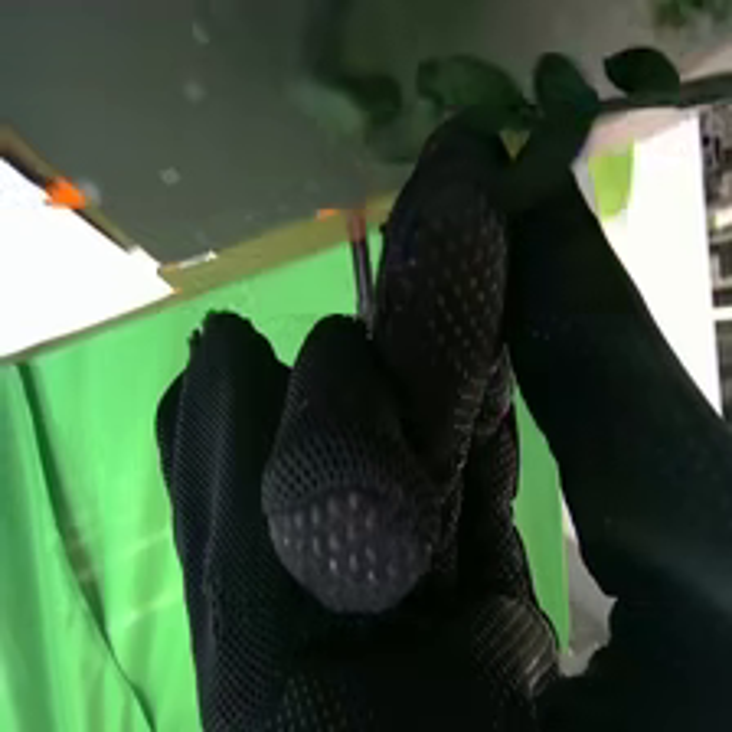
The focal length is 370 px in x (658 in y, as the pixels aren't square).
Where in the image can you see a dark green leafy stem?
(468,83)

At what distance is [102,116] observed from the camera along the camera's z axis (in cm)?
11.1

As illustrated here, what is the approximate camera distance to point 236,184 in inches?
7.25

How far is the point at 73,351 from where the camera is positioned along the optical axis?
1.064 meters

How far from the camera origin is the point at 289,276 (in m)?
1.226

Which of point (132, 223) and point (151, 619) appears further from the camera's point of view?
point (151, 619)

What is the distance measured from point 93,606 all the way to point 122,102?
1.278m

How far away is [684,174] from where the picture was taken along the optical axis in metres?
2.128

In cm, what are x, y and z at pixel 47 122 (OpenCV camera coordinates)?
(-9.3, -3.9, 10.5)

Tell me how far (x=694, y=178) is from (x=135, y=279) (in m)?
2.858

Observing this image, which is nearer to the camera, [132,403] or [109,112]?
[109,112]

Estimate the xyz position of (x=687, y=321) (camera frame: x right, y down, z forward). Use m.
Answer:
(1.851, -0.136, 2.127)

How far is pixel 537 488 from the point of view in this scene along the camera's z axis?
1.386 metres

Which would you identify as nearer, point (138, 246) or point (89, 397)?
point (138, 246)

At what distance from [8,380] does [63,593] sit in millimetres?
368

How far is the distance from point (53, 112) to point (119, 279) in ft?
0.501

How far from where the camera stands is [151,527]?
110.4cm

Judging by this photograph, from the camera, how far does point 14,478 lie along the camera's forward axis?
3.368ft
